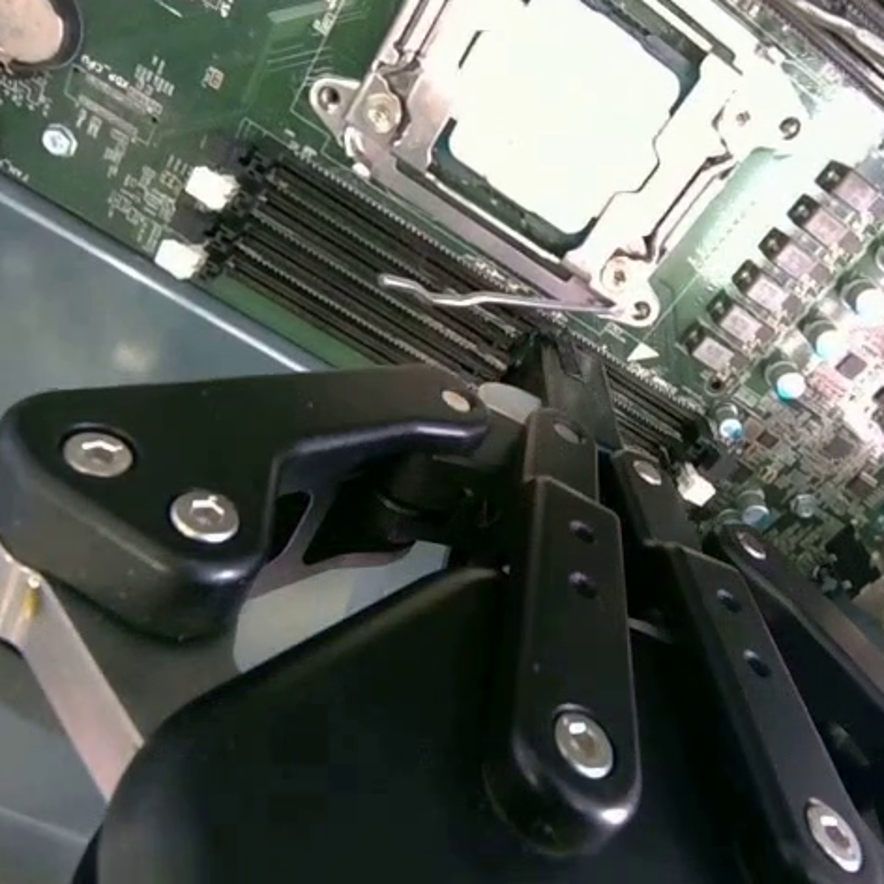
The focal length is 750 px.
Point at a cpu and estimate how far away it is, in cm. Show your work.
Pixel: (555, 107)
Endpoints: (477, 47), (644, 173)
Span in pixels = √((644 - 477)² + (173 - 47)²) = 209 px
Physical span ≈ 4.8 cm
Depth = focal length · physical span / span in pixels = 750 · 4.8 / 209 = 17.2 cm
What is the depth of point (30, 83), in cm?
17.8
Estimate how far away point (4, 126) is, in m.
0.18
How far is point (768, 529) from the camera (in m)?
0.24
